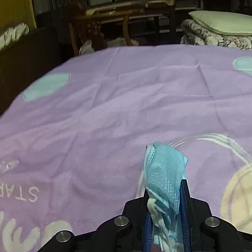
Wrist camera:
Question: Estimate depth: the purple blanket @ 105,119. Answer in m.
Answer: From where the picture was taken, the purple blanket @ 105,119 is about 0.323m away.

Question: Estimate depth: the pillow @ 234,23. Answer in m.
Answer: From where the picture was taken, the pillow @ 234,23 is about 1.021m away.

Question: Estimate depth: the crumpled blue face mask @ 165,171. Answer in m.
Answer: From where the picture was taken, the crumpled blue face mask @ 165,171 is about 0.113m away.

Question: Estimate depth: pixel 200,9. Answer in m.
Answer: From where the picture was taken, pixel 200,9 is about 2.781m away.

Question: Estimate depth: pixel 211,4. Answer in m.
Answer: From where the picture was taken, pixel 211,4 is about 2.487m away.

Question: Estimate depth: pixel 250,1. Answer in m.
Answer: From where the picture was taken, pixel 250,1 is about 1.420m away.

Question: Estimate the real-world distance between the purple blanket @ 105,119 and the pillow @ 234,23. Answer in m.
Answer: The distance separating the purple blanket @ 105,119 and the pillow @ 234,23 is roughly 1.253m.

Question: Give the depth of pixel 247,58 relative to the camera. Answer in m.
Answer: In this image, the depth of pixel 247,58 is roughly 0.458m.

